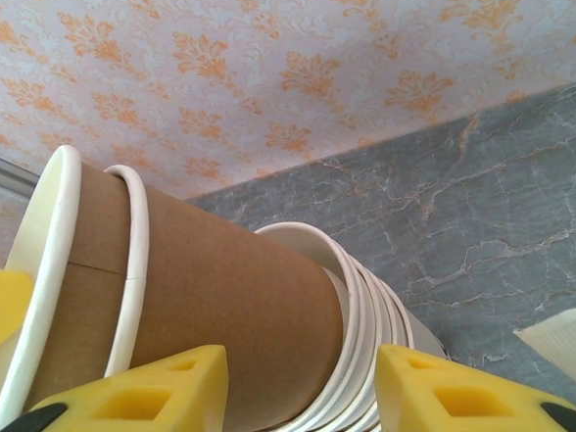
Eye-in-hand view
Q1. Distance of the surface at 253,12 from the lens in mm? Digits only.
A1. 284

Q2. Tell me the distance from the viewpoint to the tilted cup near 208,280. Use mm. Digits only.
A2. 99

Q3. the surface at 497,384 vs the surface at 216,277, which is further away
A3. surface at 216,277

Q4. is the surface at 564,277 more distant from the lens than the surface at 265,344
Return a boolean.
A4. True

